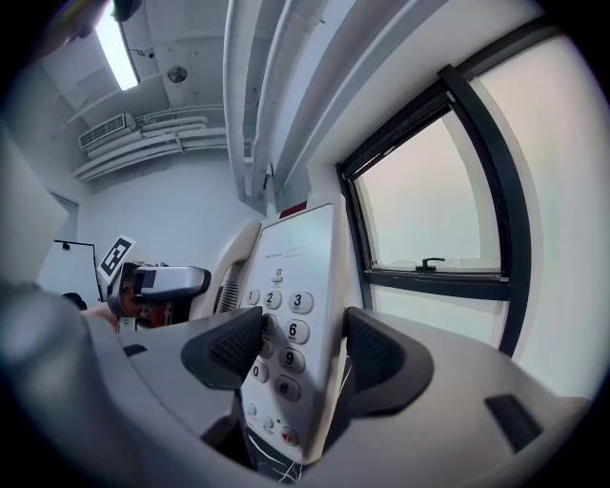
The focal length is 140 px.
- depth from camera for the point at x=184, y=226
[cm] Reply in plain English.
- I'd estimate 149.6 centimetres.
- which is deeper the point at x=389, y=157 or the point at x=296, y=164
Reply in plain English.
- The point at x=296, y=164, by depth.
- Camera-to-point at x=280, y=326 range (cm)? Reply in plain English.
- Depth: 9.3 centimetres.
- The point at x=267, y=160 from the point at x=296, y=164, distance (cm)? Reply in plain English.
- About 25.8 centimetres apart.
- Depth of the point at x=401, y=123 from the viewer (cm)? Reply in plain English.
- 52.9 centimetres, roughly.
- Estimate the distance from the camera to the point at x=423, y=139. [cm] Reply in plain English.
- About 50.6 centimetres.
